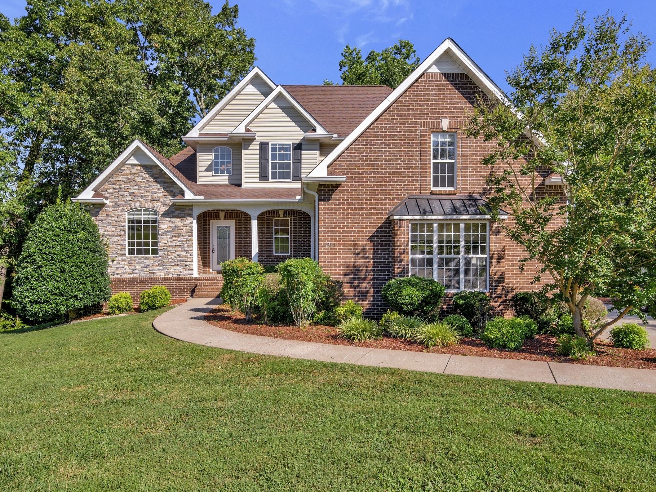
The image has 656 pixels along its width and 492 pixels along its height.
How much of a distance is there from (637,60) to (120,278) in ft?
57.3

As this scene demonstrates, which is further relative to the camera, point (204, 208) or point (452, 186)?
point (204, 208)

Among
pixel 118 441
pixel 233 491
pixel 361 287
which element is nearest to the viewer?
pixel 233 491

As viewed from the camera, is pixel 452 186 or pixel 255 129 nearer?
pixel 452 186

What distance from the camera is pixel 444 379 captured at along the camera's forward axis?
6.13 m

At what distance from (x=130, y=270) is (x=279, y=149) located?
27.9ft

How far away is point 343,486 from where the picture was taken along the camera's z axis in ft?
11.4

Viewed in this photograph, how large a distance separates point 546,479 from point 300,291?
6.80 m

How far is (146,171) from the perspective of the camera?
16105 millimetres

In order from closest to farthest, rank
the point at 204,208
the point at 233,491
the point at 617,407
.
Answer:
the point at 233,491 → the point at 617,407 → the point at 204,208

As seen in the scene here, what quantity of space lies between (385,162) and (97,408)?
9140 millimetres

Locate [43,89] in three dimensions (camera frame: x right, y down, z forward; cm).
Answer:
(-1284, -707, 1712)

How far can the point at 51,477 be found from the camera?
3.62 m

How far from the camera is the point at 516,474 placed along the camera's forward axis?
3670 millimetres

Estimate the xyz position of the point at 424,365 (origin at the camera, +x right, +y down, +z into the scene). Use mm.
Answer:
(1696, 2107, 6878)

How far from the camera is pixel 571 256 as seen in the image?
7.55m

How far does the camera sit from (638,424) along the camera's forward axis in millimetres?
4691

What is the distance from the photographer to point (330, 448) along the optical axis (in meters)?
4.07

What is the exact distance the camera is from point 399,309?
986cm

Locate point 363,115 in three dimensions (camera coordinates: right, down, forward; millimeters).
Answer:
(1808, -6640, 19839)

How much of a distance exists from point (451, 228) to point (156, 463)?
938 centimetres

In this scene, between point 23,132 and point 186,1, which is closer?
point 23,132

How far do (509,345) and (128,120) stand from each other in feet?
69.8
